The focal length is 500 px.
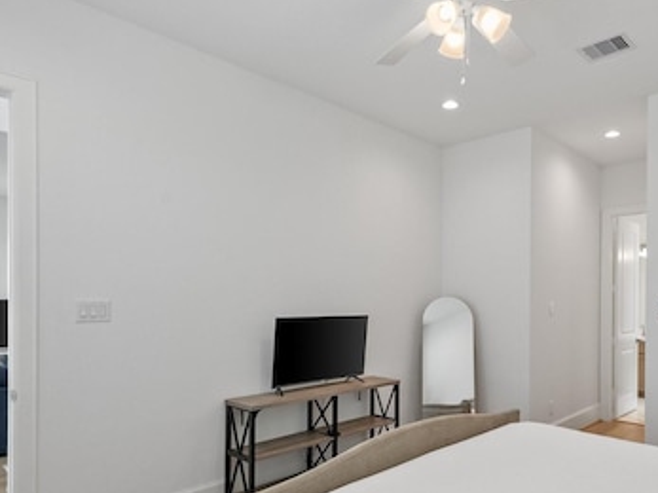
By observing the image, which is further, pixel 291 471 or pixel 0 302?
pixel 0 302

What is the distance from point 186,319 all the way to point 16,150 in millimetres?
1163

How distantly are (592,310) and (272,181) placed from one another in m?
3.58

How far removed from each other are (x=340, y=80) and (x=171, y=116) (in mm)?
1120

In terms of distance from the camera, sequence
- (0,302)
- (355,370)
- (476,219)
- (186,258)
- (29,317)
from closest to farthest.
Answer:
(29,317) < (186,258) < (355,370) < (476,219) < (0,302)

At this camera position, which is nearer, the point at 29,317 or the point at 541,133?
the point at 29,317

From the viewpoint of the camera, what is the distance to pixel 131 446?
9.48ft

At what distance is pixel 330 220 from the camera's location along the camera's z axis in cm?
392

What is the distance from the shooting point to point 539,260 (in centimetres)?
414

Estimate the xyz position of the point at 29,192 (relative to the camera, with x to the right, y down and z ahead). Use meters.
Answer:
(-1.38, -0.23, 2.69)

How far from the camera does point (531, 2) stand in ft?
8.20

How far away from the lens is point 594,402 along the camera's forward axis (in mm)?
4770

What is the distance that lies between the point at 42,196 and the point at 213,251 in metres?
0.91

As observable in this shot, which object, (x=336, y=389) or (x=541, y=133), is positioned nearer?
(x=336, y=389)

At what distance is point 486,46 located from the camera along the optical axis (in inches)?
118

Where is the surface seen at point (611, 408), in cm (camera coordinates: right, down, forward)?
(303, 173, 478)

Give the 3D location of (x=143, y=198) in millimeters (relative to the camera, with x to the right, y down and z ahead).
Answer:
(-997, -246, 3057)

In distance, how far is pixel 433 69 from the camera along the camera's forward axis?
3300 mm

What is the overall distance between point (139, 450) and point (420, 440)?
5.44 feet

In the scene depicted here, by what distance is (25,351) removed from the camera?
103 inches

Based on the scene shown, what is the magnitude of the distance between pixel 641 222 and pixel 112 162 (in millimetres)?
5799

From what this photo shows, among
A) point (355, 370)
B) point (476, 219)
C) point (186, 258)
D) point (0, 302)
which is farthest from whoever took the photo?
point (0, 302)

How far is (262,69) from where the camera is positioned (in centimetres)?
352
